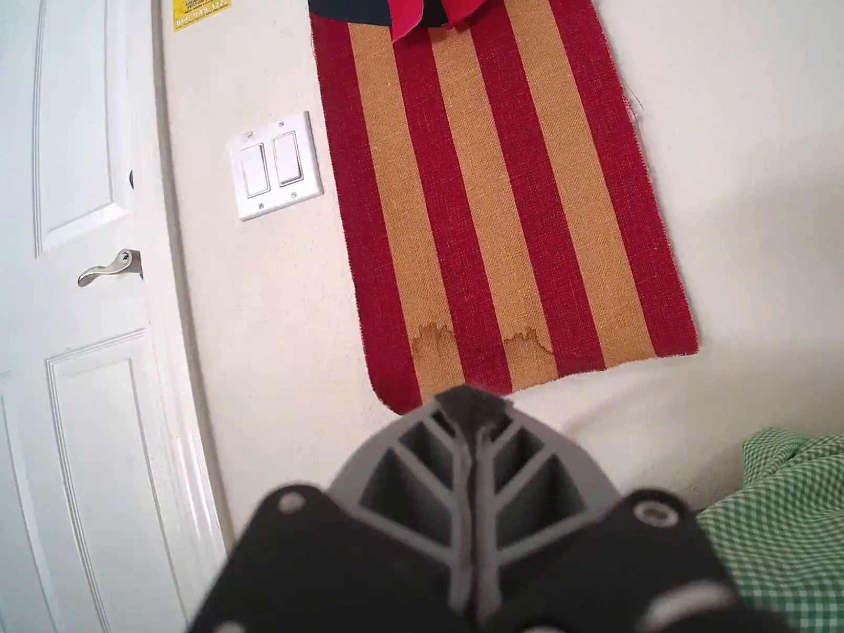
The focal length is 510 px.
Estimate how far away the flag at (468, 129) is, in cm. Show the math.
Physical span ≈ 34.2 cm
Opposite edges: (333, 170), (621, 83)
Span in the image = √((621 − 333)² + (170 − 83)²) = 301 px
Depth = focal length × physical span ÷ span in the image = 510 × 34.2 ÷ 301 = 57.9 cm
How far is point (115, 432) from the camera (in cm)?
71.9
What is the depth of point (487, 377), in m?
0.534
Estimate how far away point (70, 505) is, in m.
0.731
